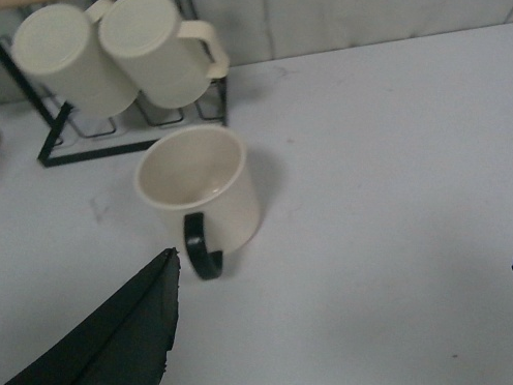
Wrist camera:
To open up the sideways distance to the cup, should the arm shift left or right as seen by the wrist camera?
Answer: right
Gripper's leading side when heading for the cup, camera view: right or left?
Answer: left
